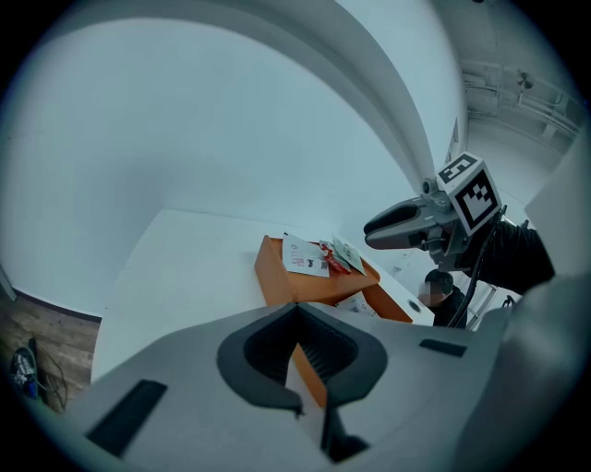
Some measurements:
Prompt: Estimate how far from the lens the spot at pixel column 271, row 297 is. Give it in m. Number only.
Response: 0.210

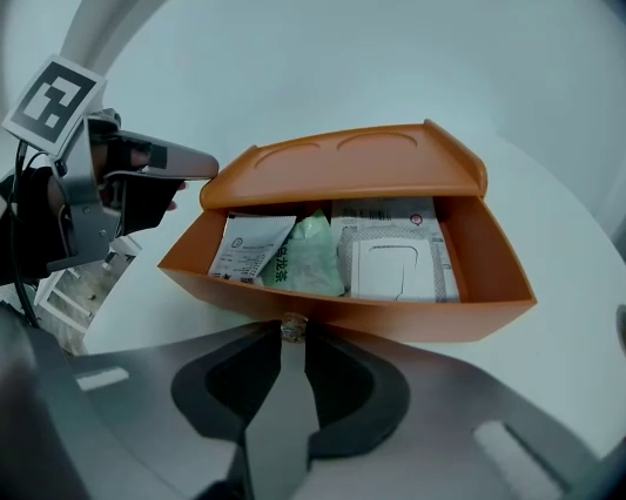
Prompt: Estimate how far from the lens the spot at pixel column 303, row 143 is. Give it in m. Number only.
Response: 0.204

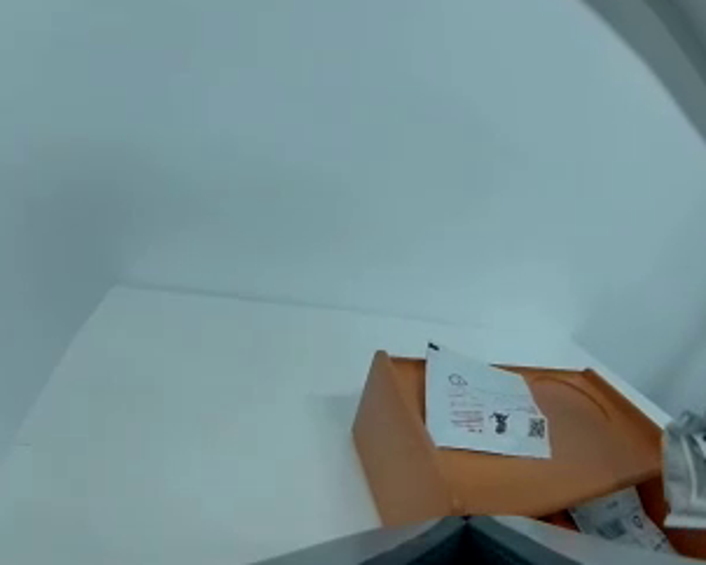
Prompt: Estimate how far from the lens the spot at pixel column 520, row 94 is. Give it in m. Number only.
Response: 0.453

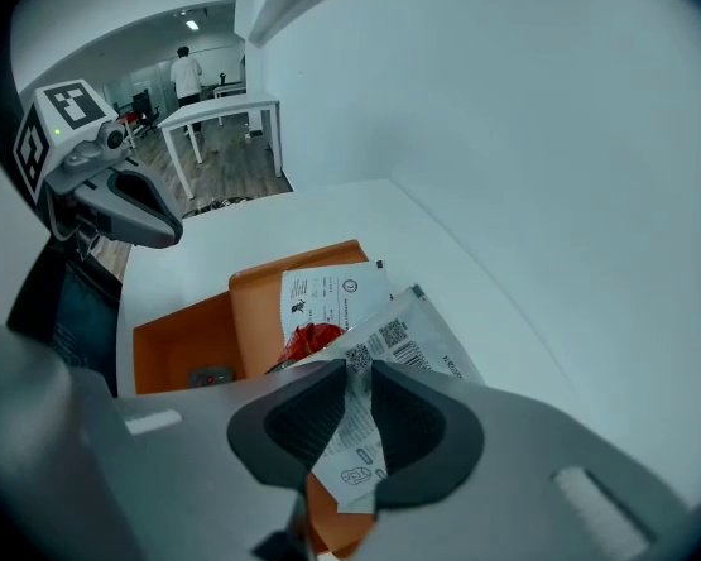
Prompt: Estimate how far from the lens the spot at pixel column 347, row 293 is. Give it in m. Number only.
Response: 0.165

